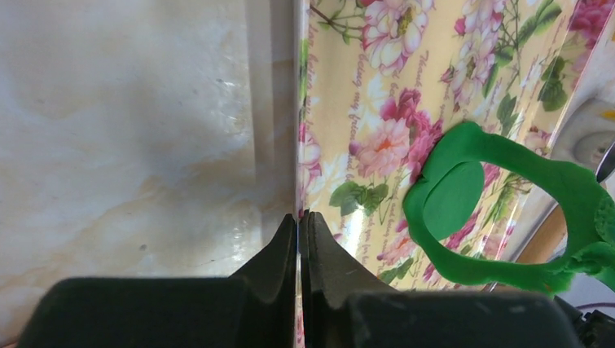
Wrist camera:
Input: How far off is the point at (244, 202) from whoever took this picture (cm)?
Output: 14.1cm.
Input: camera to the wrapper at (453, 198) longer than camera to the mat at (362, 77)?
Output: Yes
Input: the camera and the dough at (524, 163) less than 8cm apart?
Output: No
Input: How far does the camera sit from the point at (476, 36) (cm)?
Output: Roughly 16.5cm.
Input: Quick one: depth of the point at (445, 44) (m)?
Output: Somewhere near 0.156m.
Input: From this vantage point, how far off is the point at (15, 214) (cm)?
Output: Its depth is about 9.7cm.
